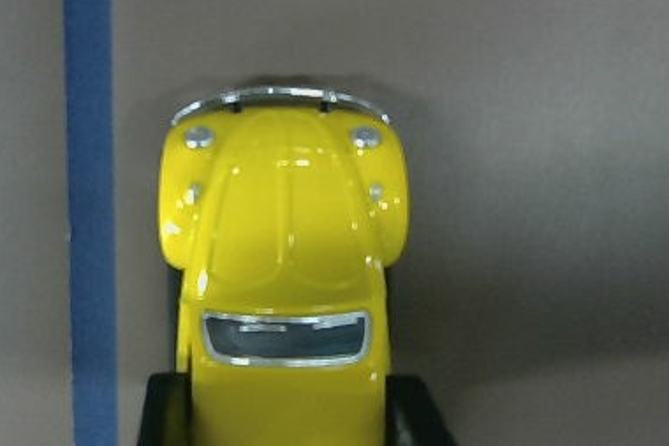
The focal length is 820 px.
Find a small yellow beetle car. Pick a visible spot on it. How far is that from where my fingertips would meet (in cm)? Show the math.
Where the fingertips would meet: pixel (284, 425), depth ≈ 16.0 cm
Small yellow beetle car: pixel (284, 180), depth ≈ 14.7 cm
Forward = object depth - fingertip depth = 14.7 - 16.0 = -1.3 cm
Right of the fingertips ≈ -0.1 cm
Down from the fingertips ≈ -4.9 cm
Straight-line distance = √(forward² + right² + down²) = √((-1.3)² + (-0.1)² + (-4.9)²) = 5.1 cm
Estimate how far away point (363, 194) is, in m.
0.150
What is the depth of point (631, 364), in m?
0.177
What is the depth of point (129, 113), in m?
0.172
